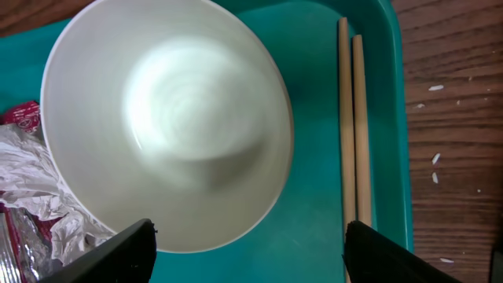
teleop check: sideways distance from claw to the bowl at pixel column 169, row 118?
4.7 cm to the left
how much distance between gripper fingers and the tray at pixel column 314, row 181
7.3 cm
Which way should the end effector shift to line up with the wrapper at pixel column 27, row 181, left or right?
left
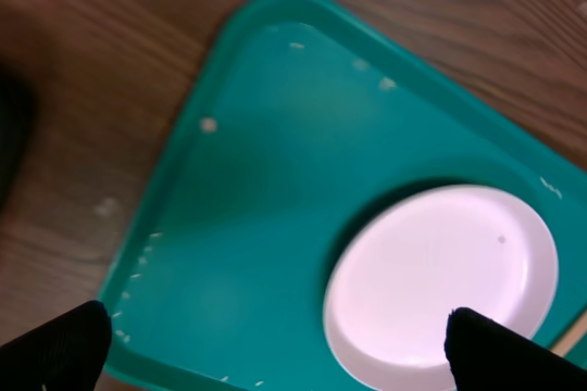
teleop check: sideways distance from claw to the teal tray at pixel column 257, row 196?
1.5 cm to the left
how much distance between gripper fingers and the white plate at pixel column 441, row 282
23.7 cm
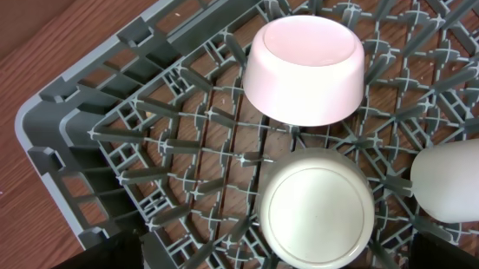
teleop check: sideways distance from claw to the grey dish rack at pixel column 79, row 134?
22.6 cm to the left
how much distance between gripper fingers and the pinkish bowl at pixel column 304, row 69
15.5 cm
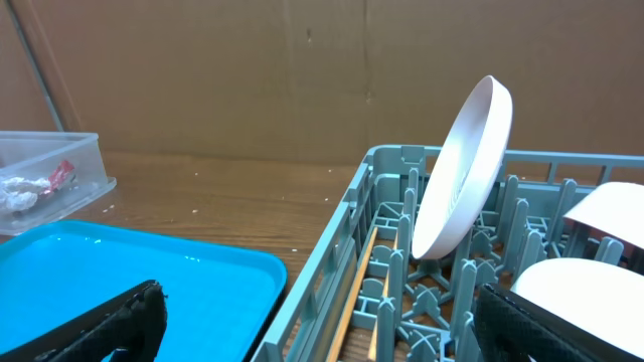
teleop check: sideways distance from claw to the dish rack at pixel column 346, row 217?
2.4 cm to the right
